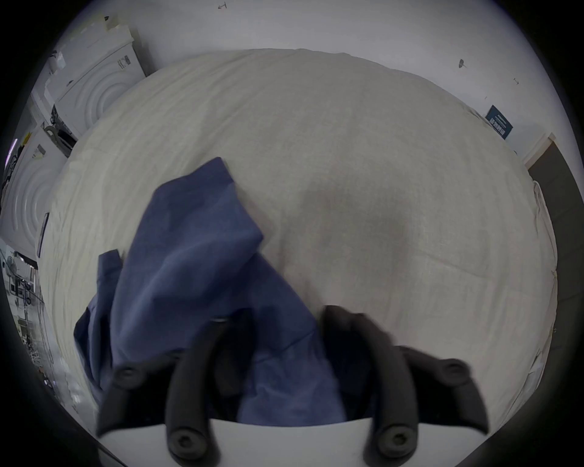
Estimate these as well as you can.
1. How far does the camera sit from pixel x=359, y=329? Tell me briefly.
Roughly 0.068 meters.
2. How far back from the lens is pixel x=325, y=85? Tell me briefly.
Depth: 0.216 meters.
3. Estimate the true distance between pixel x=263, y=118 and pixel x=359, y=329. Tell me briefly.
About 0.220 meters.
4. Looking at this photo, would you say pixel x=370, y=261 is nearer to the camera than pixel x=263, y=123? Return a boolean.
true
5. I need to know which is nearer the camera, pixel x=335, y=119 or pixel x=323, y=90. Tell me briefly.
Pixel x=335, y=119, it seems.
